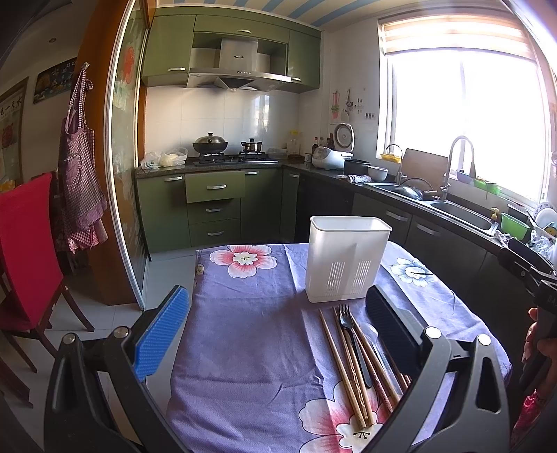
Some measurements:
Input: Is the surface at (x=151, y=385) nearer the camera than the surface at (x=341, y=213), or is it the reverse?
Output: The surface at (x=151, y=385).
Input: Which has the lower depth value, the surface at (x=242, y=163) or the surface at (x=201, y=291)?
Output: The surface at (x=201, y=291).
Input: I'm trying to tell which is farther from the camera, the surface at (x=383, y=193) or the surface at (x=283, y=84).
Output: The surface at (x=283, y=84).
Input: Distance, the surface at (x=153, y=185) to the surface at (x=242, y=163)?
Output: About 0.75 meters.
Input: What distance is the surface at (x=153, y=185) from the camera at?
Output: About 1.44 meters.
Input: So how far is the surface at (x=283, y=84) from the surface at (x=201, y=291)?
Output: About 2.05 meters.
